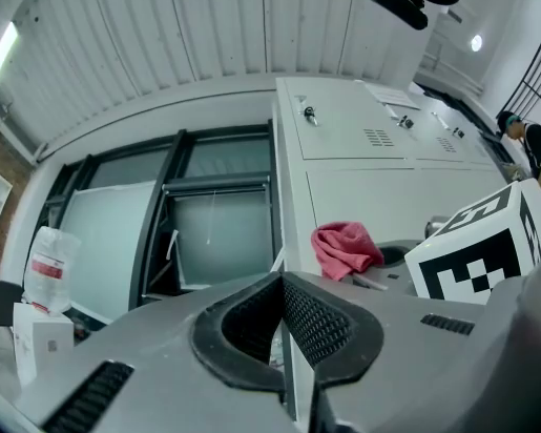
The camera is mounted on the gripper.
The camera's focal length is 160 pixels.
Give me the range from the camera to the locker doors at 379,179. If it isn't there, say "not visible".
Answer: 0.267 m
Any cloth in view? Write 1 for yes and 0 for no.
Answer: 1
